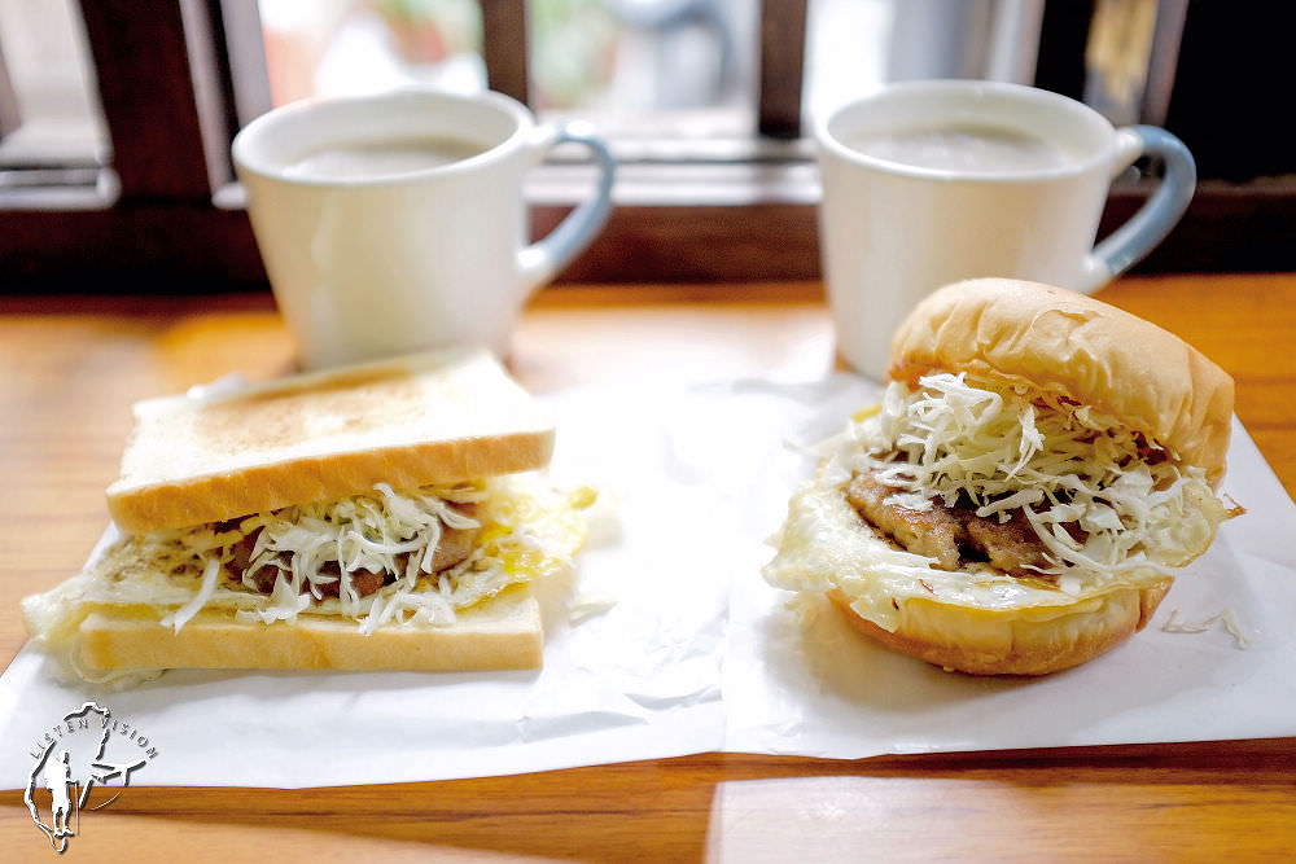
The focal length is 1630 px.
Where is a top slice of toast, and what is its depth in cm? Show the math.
Pixel: (325, 439)
Edges: (108, 490), (539, 408)
Size in the image = √((539 - 108)² + (490 - 408)²) = 439 px
Physical size ≈ 11.6 cm
Distance = focal length × physical size / size in the image = 1630 × 11.6 / 439 = 43.1 cm
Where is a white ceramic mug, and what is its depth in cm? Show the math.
Pixel: (405, 219)
Edges: (252, 224), (607, 211)
Size in the image = √((607 - 252)² + (224 - 211)²) = 355 px
Physical size ≈ 10.6 cm
Distance = focal length × physical size / size in the image = 1630 × 10.6 / 355 = 48.7 cm
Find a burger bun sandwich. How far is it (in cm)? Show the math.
Pixel: (1016, 481)
Edges: (779, 586), (1218, 368)
Size in the image = √((1218 - 779)² + (586 - 368)²) = 490 px
Physical size ≈ 12.0 cm
Distance = focal length × physical size / size in the image = 1630 × 12.0 / 490 = 39.9 cm
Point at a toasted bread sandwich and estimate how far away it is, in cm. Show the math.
Pixel: (323, 530)
Edges: (23, 604), (587, 491)
Size in the image = √((587 - 23)² + (604 - 491)²) = 575 px
Physical size ≈ 14.7 cm
Distance = focal length × physical size / size in the image = 1630 × 14.7 / 575 = 41.7 cm
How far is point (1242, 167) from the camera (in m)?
0.562
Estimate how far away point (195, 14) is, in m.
0.531
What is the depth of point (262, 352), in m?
0.537
